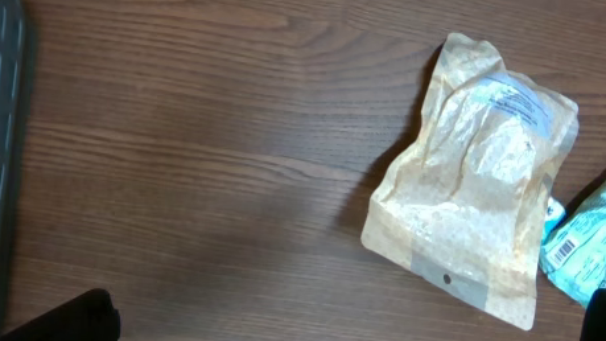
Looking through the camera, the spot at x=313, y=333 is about 37.5 cm away.
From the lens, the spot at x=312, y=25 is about 37.5 cm away.
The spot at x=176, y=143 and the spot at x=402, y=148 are 19.5 cm apart.
